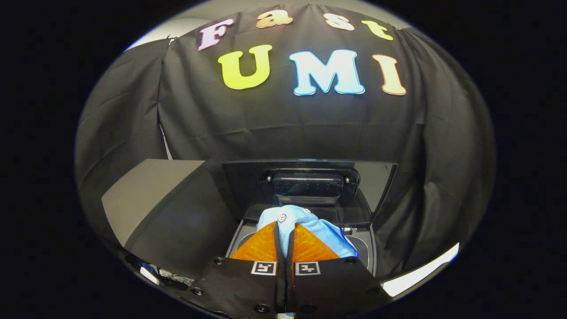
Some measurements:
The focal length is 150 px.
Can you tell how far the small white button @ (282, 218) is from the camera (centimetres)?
13.4 cm
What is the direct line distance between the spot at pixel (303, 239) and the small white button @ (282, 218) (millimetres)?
40 mm
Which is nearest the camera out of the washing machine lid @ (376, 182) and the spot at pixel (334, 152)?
The washing machine lid @ (376, 182)
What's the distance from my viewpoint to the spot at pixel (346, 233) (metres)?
0.333 m
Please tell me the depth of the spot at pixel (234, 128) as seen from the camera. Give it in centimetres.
78.5 cm
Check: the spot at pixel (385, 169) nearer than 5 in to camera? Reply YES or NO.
NO
